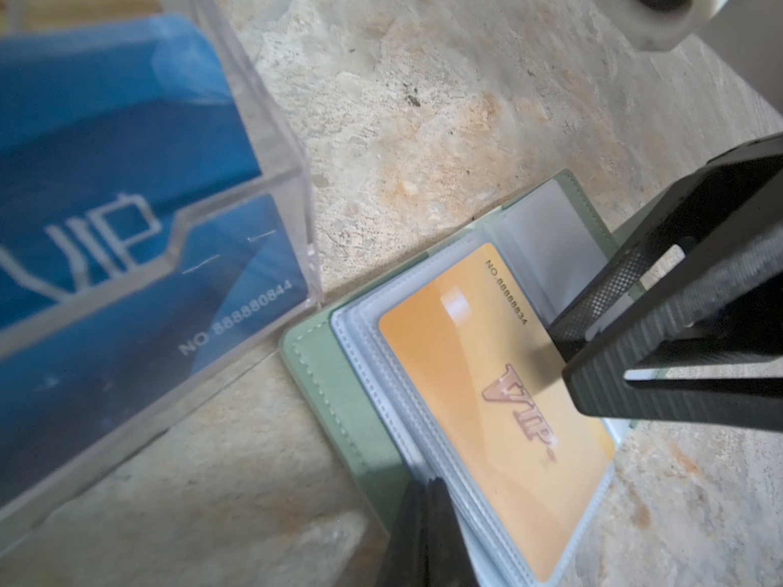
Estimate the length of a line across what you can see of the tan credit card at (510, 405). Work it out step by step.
Actual size ~ 8.7 cm
Edges: (433, 281), (581, 517)
Size in pixels = sqrt((581 - 433)**2 + (517 - 281)**2) = 279 px
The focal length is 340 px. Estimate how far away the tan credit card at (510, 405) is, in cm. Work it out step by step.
Depth = focal length * actual size / size in pixels = 340 * 8.7 / 279 = 10.6 cm
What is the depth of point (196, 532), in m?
0.077
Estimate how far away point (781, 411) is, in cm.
8.4
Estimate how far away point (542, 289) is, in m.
0.133
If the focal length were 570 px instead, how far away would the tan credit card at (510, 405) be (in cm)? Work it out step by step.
Depth = focal length * actual size / size in pixels = 570 * 8.7 / 279 = 17.8 cm
